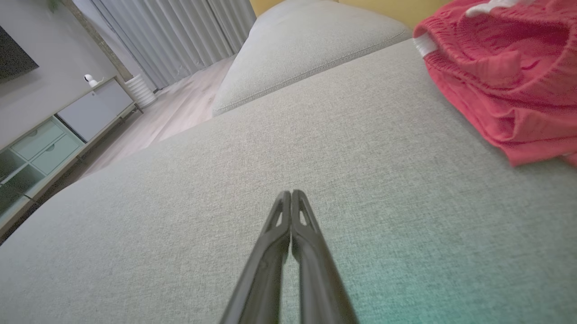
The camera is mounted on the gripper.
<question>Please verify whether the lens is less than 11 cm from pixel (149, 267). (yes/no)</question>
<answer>No</answer>
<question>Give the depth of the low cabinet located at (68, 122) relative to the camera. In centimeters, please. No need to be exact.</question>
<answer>Around 181 cm</answer>
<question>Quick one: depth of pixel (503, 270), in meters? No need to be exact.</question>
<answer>Around 0.10 m</answer>
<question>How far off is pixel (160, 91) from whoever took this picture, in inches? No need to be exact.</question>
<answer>Around 135 in</answer>
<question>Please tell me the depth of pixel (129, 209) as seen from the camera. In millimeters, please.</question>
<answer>Around 254 mm</answer>
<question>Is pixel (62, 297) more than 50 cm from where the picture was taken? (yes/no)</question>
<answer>No</answer>
